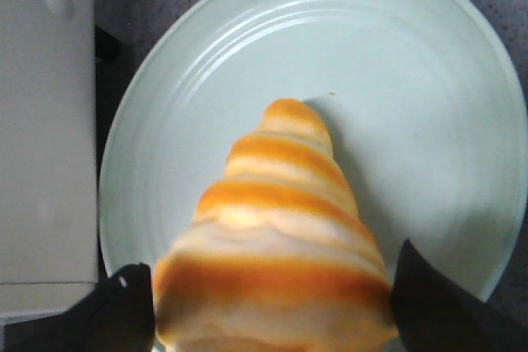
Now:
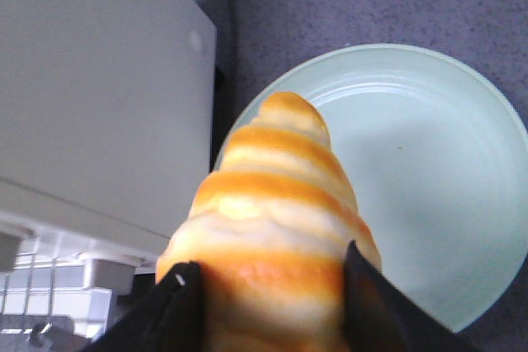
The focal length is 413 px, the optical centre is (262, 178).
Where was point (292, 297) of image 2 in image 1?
moved
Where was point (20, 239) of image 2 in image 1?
out of view
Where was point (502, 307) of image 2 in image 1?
[495, 304]
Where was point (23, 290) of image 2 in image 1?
out of view
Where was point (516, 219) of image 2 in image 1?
[500, 178]
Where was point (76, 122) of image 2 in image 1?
out of view
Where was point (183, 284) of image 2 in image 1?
on the gripper
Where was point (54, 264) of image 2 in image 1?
out of view
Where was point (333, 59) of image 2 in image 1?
out of view
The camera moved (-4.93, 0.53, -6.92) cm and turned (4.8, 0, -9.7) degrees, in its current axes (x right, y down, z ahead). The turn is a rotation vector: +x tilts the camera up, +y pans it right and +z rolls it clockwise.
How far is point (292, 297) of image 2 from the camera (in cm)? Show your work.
Match in image 1: it moved, so can't triangulate
Depth ≈ 9.0 cm
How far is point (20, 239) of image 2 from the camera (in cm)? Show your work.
Match in image 1: out of view, so can't triangulate
Depth ≈ 18.4 cm
